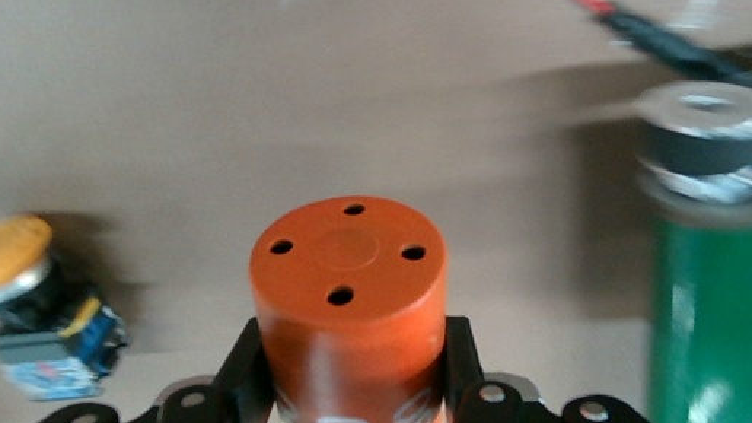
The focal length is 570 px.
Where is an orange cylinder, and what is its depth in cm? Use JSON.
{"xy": [347, 269], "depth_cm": 12.5}
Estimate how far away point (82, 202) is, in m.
0.232
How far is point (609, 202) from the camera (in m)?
0.213
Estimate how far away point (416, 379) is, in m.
0.126
